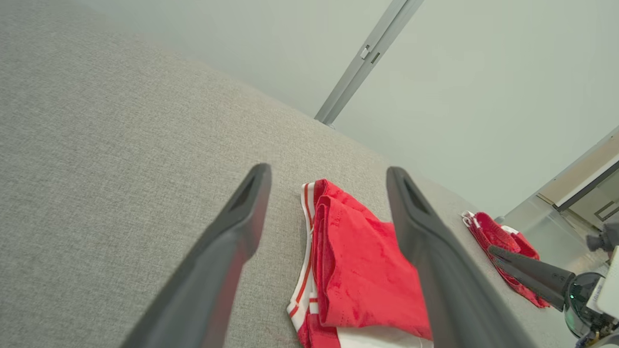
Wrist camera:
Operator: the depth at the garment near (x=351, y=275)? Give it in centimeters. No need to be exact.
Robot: 25 cm
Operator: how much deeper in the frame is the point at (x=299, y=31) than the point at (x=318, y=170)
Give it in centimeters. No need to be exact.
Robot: 32 cm
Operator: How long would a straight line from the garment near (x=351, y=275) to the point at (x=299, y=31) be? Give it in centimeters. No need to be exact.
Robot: 64 cm
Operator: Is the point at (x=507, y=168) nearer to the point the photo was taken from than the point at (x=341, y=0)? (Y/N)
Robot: N
